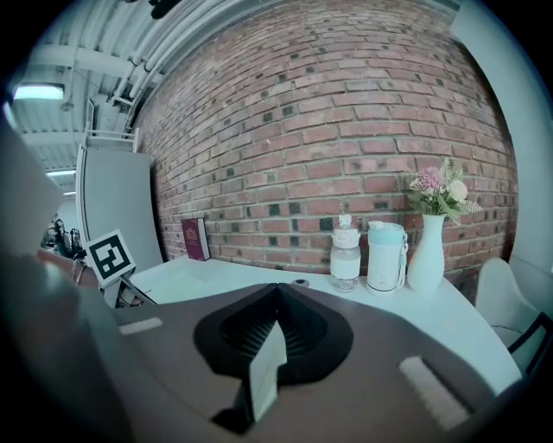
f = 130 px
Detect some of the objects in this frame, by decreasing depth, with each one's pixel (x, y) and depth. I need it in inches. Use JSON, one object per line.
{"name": "dark red book", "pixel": [194, 236], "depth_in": 23.3}
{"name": "clear glass bottle", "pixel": [346, 254], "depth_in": 11.4}

